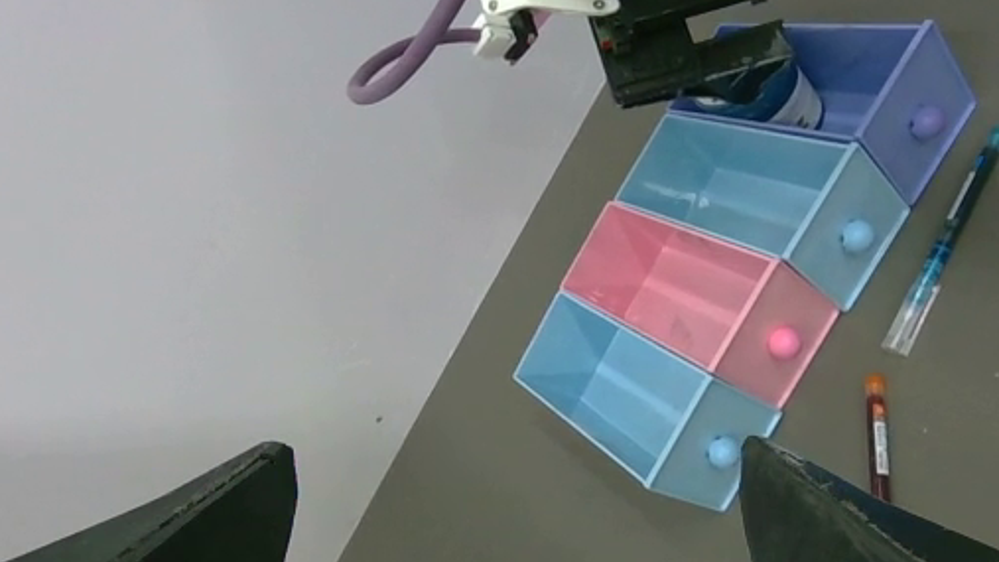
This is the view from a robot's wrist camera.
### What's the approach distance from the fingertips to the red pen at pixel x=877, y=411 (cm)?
Approx. 17.2cm.

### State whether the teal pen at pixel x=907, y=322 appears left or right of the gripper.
Right.

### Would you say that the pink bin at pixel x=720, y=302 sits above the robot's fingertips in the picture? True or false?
True.

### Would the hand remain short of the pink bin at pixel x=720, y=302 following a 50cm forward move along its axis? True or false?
False.

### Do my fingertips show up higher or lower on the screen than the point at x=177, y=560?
Higher.

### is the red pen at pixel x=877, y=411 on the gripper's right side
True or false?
True.

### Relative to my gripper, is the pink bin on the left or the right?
Right.

